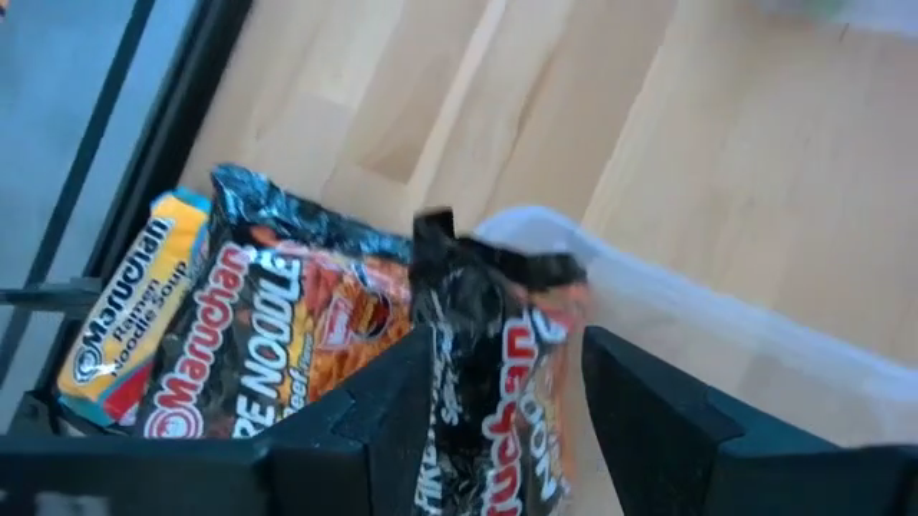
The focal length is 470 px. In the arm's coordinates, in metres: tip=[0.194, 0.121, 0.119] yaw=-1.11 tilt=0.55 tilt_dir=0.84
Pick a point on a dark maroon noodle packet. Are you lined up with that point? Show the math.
Dark maroon noodle packet: pixel (488, 360)
Going straight down, the gripper lands at: (510, 343)
Error right in the image: about -0.007 m
Error up in the image: about -0.004 m
Image right, in the arm's axes = (cos(yaw), sin(yaw)) = (cos(-1.11), sin(-1.11)) = (0.445, -0.896)
Image up, in the arm's axes = (-sin(yaw), cos(yaw)) = (0.896, 0.445)
Move = error right * image right + error up * image up = -0.007 * (0.445, -0.896) + (-0.004) * (0.896, 0.445) = (-0.007, 0.004) m
Goal = tip + move = (0.194, 0.121) + (-0.007, 0.004) = (0.187, 0.125) m
Length of the move = sqrt((-0.007)^2 + 0.004^2) = 0.008 m
Lined up (within 0.02 m)? 0.008 < 0.02, so yes
